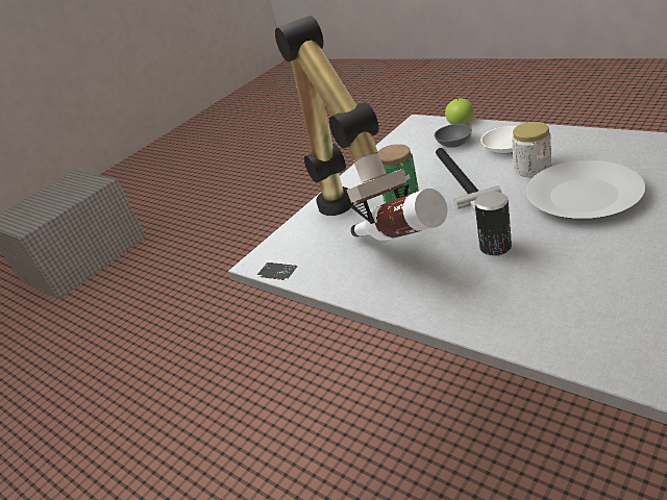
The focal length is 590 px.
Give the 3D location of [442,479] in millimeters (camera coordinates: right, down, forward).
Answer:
(348, 734, 1887)

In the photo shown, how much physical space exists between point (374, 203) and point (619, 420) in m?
1.132

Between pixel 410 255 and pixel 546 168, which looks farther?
pixel 546 168

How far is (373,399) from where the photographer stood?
2.218 meters

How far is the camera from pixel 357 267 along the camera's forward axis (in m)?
1.311

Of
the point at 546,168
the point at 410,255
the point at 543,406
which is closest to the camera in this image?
the point at 410,255

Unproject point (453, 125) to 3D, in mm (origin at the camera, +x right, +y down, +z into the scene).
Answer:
(346, -358, 1699)

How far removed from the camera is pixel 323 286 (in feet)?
4.208

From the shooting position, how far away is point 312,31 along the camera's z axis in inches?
48.54

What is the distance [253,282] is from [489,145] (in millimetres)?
743

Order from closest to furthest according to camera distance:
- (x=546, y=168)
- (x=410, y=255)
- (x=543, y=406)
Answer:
(x=410, y=255)
(x=546, y=168)
(x=543, y=406)

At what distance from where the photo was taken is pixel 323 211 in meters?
1.516

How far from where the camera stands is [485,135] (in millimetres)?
1616

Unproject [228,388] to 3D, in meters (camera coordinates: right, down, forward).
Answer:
(-0.430, 0.567, 2.448)

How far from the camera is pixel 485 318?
1.091 metres

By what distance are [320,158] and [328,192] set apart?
9.7 cm

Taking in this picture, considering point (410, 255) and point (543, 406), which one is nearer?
point (410, 255)

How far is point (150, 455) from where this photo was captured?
7.400 ft

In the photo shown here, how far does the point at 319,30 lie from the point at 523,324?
2.365ft

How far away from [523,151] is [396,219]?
441 millimetres

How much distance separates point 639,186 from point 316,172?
72.7 centimetres

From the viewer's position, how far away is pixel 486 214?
1171 millimetres

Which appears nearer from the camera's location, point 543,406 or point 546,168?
point 546,168
